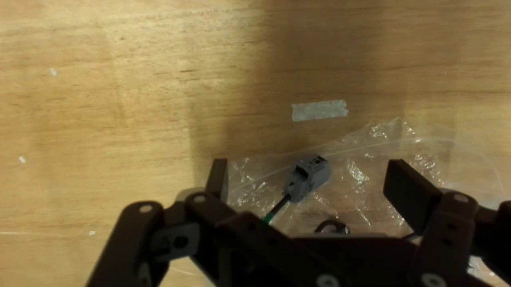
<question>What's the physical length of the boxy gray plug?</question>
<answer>Probably 0.041 m.</answer>
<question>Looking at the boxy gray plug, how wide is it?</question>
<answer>Something like 0.022 m.</answer>
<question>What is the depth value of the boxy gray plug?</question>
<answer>It's 0.208 m away.</answer>
